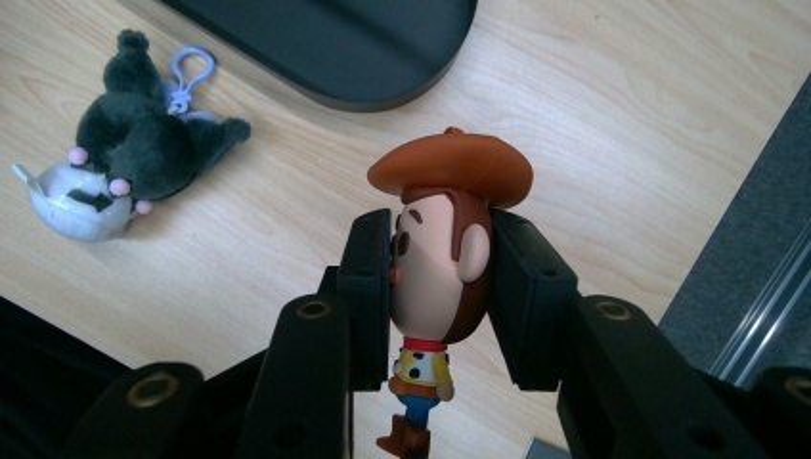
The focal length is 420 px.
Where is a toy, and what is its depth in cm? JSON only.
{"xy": [150, 146], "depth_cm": 24.4}
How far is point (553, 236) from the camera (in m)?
0.299
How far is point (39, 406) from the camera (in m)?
0.312
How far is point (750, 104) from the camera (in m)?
0.301
